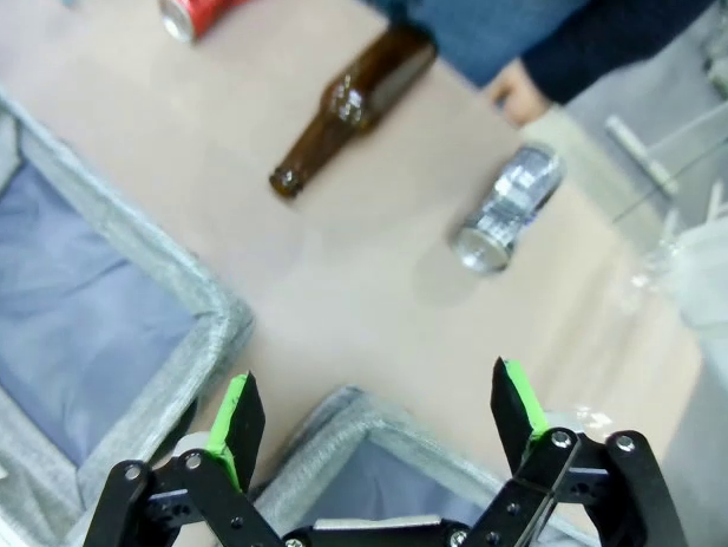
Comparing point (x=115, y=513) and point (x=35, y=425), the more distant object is point (x=35, y=425).
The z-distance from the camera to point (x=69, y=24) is 31.6 centimetres.
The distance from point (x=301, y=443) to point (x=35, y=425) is 21.6 centimetres.
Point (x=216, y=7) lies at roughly 31.9 centimetres from the camera.
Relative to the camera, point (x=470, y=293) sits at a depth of 35.4 centimetres.
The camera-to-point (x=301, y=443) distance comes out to 30.1 centimetres.
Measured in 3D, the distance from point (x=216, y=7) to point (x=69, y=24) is 17.6 centimetres.
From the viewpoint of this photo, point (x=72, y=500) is 23.8 centimetres away.
